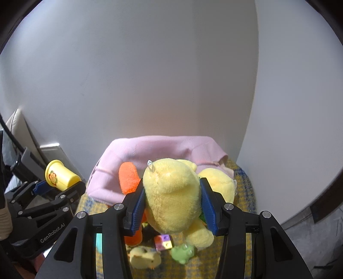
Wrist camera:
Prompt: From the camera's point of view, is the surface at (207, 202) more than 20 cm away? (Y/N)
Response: N.

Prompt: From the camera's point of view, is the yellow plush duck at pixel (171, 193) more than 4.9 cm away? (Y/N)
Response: Y.

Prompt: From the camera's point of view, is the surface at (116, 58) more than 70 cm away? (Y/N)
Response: N.

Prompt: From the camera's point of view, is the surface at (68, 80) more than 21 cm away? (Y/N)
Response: Y.

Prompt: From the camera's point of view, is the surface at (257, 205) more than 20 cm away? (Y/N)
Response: Y.

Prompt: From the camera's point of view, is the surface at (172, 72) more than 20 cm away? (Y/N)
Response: Y.

